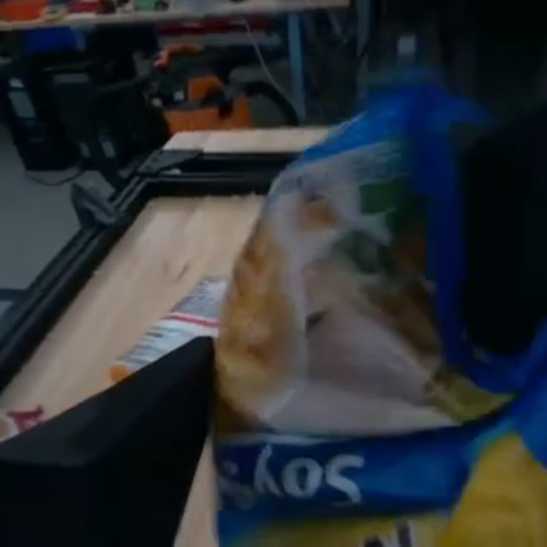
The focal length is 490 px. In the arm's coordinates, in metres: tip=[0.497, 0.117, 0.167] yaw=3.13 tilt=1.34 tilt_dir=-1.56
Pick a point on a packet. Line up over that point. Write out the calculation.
Packet: pixel (395, 335)
Going straight down, the gripper lands at: (353, 364)
Gap right in the image ≈ 0.007 m
Gap up in the image ≈ -0.015 m, ignoring height (the point only appears above the landing spot because of the viewpoint)
Image right, in the arm's axes = (cos(yaw), sin(yaw)) = (cos(3.13), sin(3.13)) = (-1.000, 0.012)
Image up, in the arm's axes = (-sin(yaw), cos(yaw)) = (-0.012, -1.000)
Move = gap right · image right + gap up · image up = 0.007 · (-1.000, 0.012) + (-0.015) · (-0.012, -1.000) = (-0.007, 0.015) m
Target = tip + move = (0.497, 0.117) + (-0.007, 0.015) = (0.490, 0.132) m
Distance to move = √((-0.007)² + 0.015²) = 0.017 m
Lined up before the move (within 0.02 m)? 0.017 < 0.02, so yes
